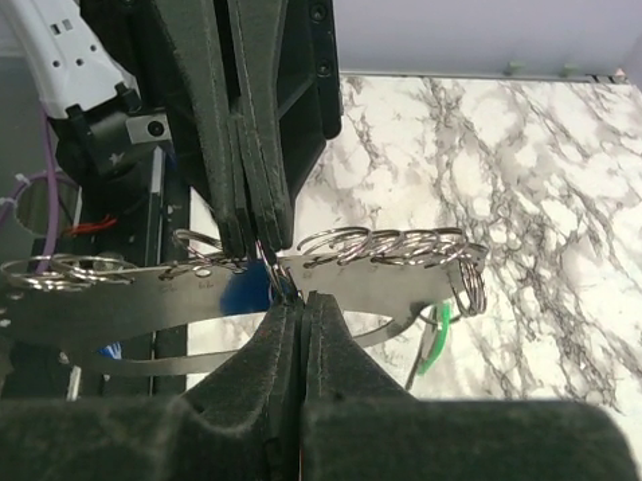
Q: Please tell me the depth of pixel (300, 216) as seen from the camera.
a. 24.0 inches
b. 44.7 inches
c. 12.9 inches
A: a
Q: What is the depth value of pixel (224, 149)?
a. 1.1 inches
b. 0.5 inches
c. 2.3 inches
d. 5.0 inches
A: d
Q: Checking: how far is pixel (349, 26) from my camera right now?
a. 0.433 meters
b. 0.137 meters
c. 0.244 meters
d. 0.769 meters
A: d
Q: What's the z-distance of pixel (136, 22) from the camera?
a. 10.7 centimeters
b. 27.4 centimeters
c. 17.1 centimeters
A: c
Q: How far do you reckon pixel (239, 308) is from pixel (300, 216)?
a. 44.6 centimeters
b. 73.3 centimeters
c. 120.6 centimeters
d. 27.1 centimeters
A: a
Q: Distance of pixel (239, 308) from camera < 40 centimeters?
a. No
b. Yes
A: b
